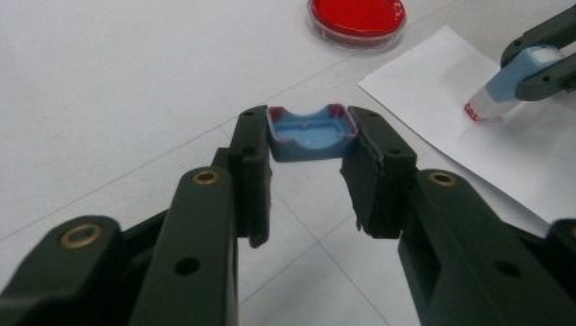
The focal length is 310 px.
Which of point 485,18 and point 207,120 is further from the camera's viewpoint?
point 485,18

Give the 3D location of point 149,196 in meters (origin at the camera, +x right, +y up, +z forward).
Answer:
(-0.073, -0.017, 0.160)

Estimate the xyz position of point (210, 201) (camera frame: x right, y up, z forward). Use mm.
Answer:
(-17, -8, 67)

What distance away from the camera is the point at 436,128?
197mm

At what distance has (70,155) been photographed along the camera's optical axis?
172mm

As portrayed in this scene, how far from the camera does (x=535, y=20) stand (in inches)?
10.81

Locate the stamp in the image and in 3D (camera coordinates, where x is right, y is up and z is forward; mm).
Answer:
(513,80), at (130, 47, 174)

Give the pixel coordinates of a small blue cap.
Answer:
[312, 137]

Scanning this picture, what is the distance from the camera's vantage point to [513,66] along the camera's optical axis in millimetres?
172

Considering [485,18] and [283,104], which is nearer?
[283,104]

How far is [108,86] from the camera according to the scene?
7.98 inches

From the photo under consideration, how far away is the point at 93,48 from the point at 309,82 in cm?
16.1

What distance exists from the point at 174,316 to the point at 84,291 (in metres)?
0.016

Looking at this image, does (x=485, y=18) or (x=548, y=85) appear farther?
(x=485, y=18)

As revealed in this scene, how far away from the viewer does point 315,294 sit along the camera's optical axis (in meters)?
0.138

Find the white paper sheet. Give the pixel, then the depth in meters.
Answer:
[439, 99], 0.212 meters

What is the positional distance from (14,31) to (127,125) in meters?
0.139

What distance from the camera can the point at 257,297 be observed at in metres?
0.136

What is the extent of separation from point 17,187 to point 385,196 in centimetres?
18.5

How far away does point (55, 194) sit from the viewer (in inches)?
6.22
